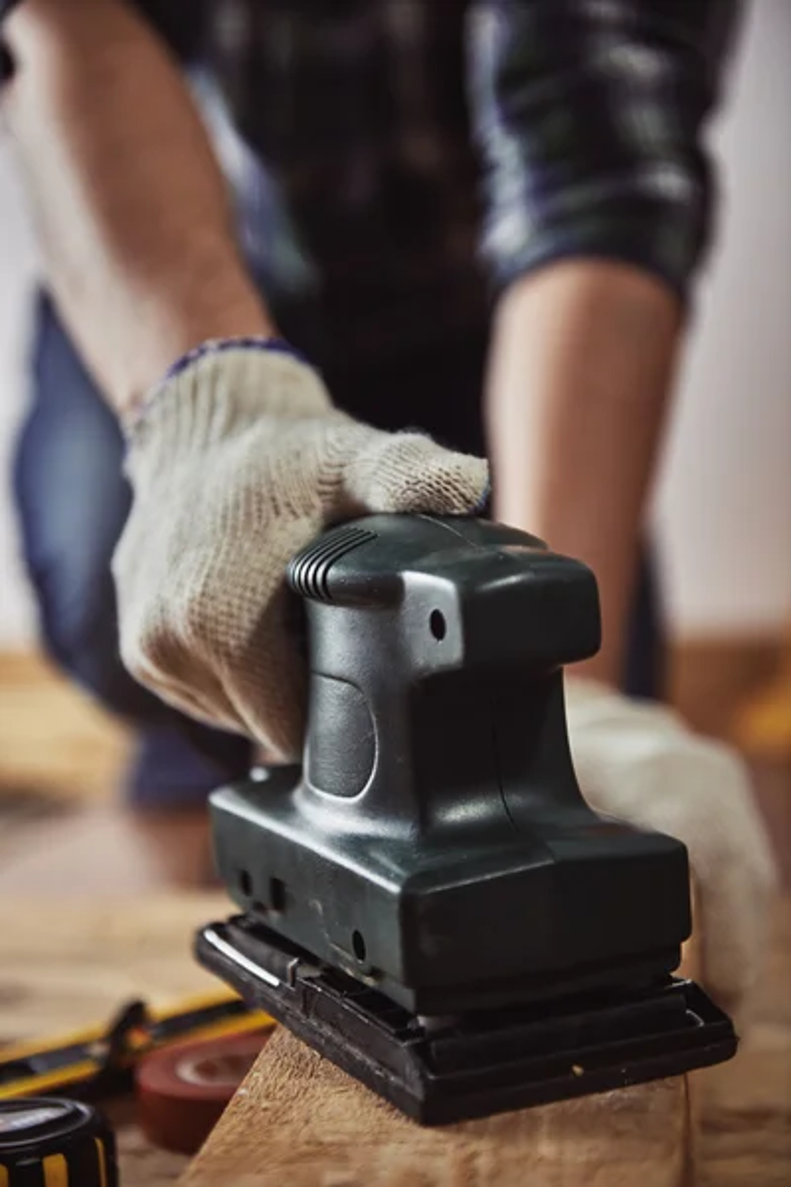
The distance from the camera to the blue jeans comes out to forty-seven inches.
The distance from the blue jeans located at (97, 511) to the black orbital sander located at (451, 841) is twenty-five inches.
The estimated depth of the black orbital sander from the camera is twenty-three inches.
The depth of the surface at (358, 873) is twenty-three inches.
Measured from the camera, the white knitted glove located at (248, 527) is twenty-six inches away.
Seen from the camera, the surface at (432, 612) lies at a depth of twenty-three inches.
